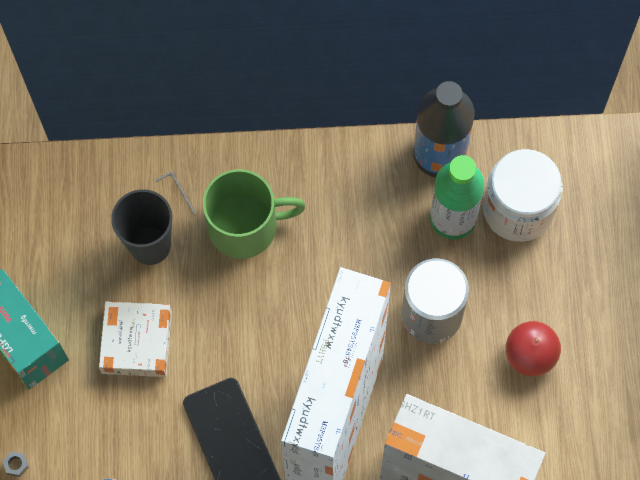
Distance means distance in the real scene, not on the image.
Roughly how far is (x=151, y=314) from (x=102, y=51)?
673 millimetres

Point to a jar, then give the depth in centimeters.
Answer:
[522,195], 206.2 centimeters

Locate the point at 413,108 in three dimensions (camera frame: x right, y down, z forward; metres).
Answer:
(0.155, -0.218, 2.904)

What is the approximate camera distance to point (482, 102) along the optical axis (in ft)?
9.497

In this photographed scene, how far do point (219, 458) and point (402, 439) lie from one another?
0.284 meters

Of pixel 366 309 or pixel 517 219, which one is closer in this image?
pixel 366 309

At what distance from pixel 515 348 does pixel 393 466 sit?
0.218 metres

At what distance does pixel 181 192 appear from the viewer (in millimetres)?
2168

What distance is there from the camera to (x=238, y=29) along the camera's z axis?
258.6 centimetres

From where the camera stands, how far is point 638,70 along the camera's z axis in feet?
10.267

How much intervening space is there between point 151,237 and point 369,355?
429 mm

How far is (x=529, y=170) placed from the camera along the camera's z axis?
6.798 feet

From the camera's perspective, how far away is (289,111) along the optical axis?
2889 mm

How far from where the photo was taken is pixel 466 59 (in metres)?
2.729

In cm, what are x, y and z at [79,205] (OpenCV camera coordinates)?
(-29.7, -4.3, 216.6)

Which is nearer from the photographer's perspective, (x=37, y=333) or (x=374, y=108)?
(x=37, y=333)

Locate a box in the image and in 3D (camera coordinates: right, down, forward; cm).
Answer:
(135, 339), at (-21.9, 11.8, 207.9)

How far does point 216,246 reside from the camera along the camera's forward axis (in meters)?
2.138
